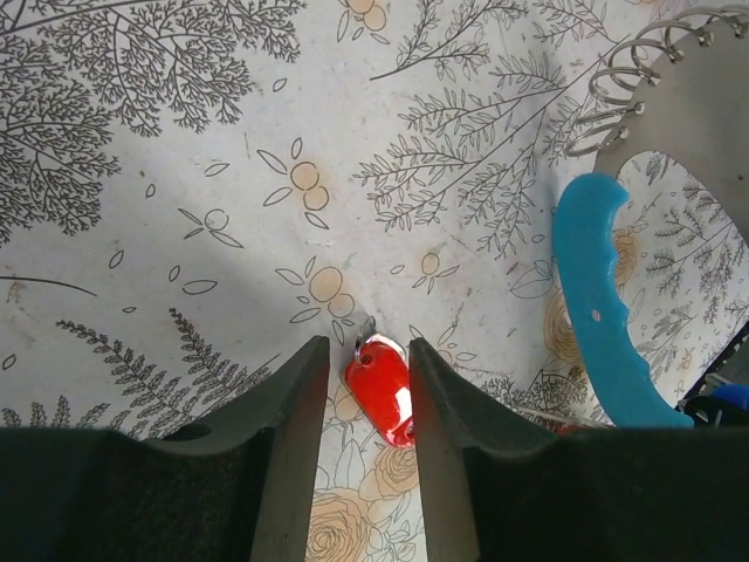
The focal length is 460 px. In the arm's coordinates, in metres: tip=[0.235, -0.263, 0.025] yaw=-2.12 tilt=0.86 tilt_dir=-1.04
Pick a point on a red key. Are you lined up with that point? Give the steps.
Red key: at (378, 381)
Where the gripper would land if lowered straight down: (346, 333)
Offset right in the image ≈ 0.009 m
Offset up in the image ≈ -0.016 m
Image right, in the arm's axes = (cos(yaw), sin(yaw)) = (cos(-2.12), sin(-2.12)) = (-0.522, -0.853)
Image up, in the arm's axes = (-sin(yaw), cos(yaw)) = (0.853, -0.522)
Move = offset right · image right + offset up · image up = 0.009 · (-0.522, -0.853) + (-0.016) · (0.853, -0.522) = (-0.018, 0.001) m
Goal = tip + move = (0.235, -0.263) + (-0.018, 0.001) = (0.217, -0.262) m
Distance to move = √((-0.018)² + 0.001²) = 0.018 m
Lined up (within 0.02 m)? 0.018 < 0.02, so yes
